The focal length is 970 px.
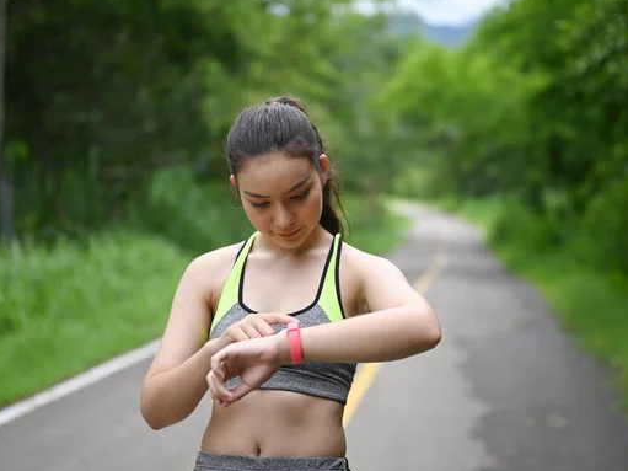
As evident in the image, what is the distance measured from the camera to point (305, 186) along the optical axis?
2022 mm

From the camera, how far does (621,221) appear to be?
14.6 metres

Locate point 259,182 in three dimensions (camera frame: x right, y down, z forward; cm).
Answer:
(-11, -11, 199)

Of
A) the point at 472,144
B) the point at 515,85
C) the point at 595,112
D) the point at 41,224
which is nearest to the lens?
the point at 595,112

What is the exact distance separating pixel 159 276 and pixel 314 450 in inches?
540

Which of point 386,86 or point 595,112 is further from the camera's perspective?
point 386,86

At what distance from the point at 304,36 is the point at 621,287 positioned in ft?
50.2

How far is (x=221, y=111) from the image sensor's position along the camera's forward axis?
2463 cm

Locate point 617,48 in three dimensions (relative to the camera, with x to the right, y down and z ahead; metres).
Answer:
(2.65, -1.63, 8.44)

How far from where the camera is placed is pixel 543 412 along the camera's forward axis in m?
7.94

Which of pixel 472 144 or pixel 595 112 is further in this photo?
pixel 472 144

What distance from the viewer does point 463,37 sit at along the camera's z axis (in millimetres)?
34097

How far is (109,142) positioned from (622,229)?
11551mm

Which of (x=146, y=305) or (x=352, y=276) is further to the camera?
(x=146, y=305)

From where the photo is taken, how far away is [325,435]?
6.83 ft

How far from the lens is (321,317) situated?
2023 mm

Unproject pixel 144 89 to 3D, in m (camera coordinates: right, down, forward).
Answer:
(-3.81, -3.29, 21.88)

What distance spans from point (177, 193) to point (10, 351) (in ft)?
39.7

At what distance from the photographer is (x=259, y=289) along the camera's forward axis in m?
2.09

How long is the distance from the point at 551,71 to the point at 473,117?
20549 millimetres

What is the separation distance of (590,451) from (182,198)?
15.5 metres

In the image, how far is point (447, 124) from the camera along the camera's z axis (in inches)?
1642

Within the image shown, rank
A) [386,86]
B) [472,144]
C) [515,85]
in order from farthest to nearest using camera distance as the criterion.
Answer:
[386,86] > [472,144] > [515,85]
